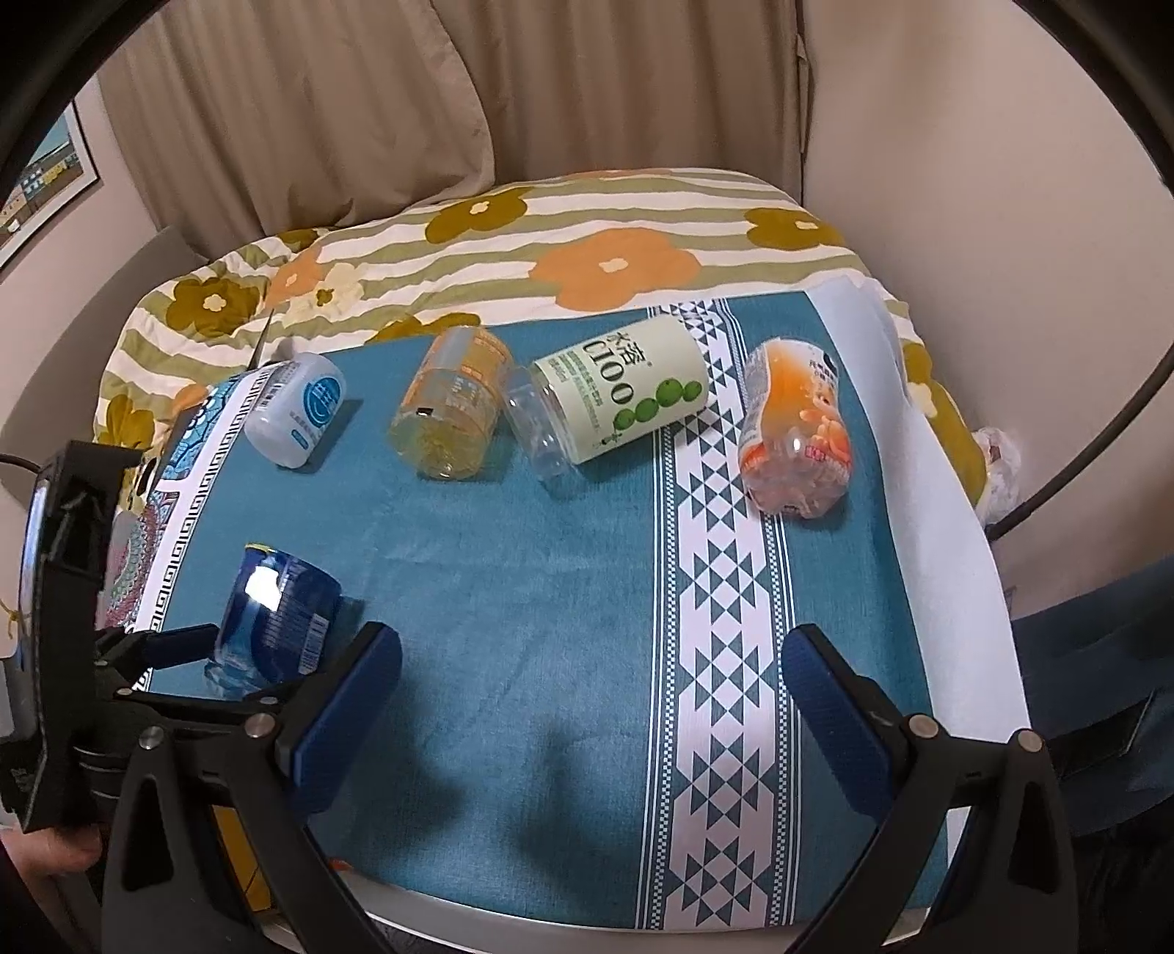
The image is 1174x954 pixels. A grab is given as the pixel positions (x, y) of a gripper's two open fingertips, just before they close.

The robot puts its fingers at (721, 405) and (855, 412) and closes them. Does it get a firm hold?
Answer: Yes

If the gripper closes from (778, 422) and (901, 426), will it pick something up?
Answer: No

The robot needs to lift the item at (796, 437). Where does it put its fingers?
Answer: [[729, 419], [856, 467]]

